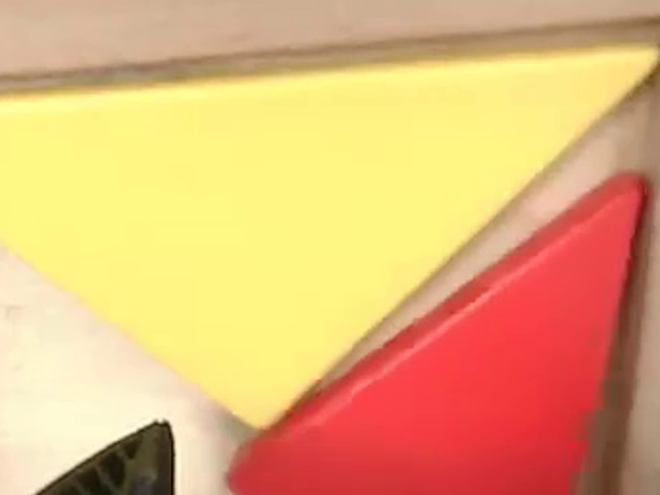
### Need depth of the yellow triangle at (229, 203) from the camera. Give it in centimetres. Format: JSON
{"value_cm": 11.3}

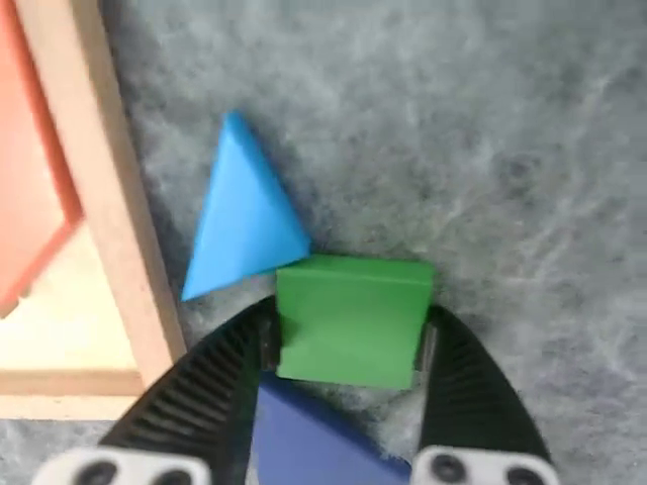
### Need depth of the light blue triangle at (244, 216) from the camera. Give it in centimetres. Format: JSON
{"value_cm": 10.7}

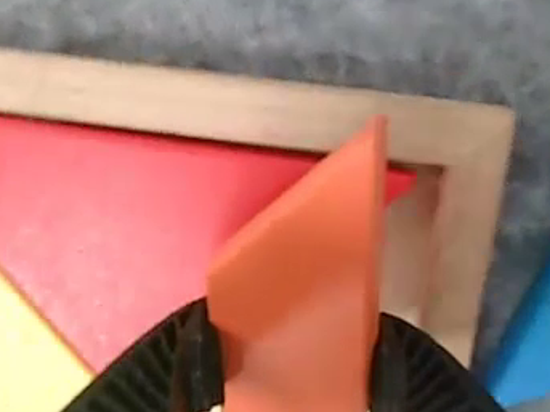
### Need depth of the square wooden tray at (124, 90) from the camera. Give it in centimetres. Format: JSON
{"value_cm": 12.8}

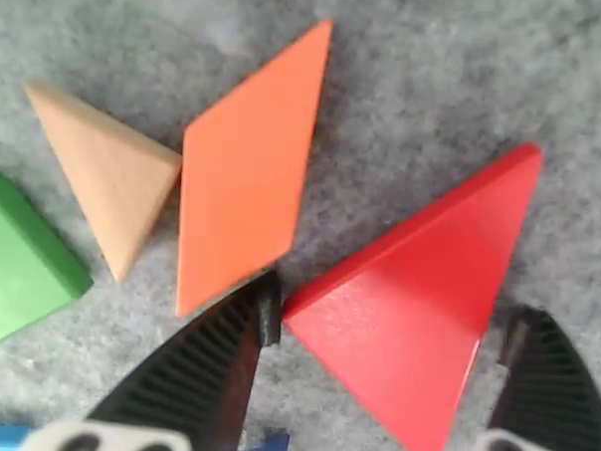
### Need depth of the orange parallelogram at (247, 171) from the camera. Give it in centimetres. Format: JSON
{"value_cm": 10.3}

